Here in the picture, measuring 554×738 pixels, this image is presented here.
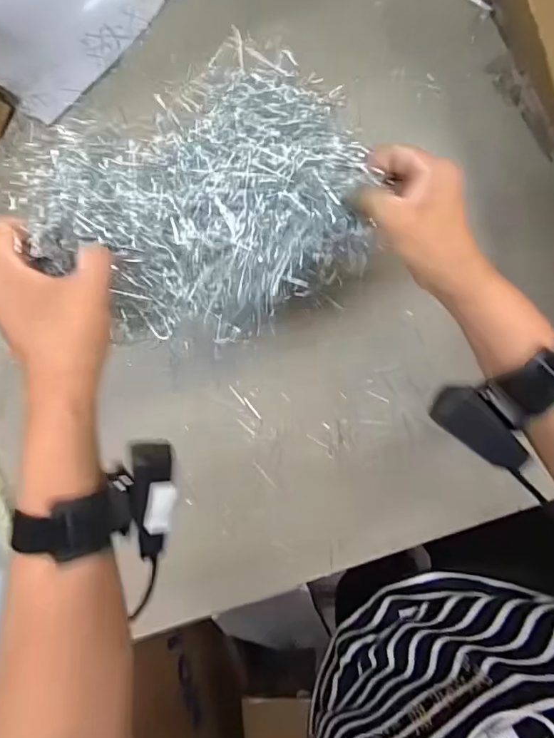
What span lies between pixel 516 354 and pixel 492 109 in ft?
0.986

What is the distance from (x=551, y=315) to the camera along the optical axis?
0.527m

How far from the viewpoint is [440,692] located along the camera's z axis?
0.322m

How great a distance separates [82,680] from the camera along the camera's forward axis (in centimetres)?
30.6

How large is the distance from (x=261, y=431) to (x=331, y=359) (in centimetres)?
11.2

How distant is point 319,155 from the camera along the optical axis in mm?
335

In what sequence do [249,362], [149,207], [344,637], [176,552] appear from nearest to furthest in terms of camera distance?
[149,207] → [344,637] → [249,362] → [176,552]

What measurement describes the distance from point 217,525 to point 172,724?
0.440 metres

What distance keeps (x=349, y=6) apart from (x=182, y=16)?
0.190m

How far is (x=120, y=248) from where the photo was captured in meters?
0.339

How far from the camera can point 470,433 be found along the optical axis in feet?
1.193

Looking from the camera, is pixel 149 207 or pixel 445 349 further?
pixel 445 349

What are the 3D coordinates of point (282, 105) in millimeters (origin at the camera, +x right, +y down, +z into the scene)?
(4, -178, 322)

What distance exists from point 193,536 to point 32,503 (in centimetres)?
35.1

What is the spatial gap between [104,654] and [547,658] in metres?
0.243

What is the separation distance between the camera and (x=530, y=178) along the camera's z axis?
494 millimetres

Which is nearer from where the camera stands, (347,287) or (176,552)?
(347,287)

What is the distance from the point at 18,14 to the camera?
0.526m

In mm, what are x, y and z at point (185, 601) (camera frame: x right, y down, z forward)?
(-104, 254, 641)

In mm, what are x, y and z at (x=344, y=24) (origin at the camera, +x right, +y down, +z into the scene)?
(75, -390, 527)

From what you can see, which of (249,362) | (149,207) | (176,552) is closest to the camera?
(149,207)

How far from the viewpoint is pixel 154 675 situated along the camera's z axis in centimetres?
87.8

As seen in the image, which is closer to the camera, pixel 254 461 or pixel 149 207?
pixel 149 207
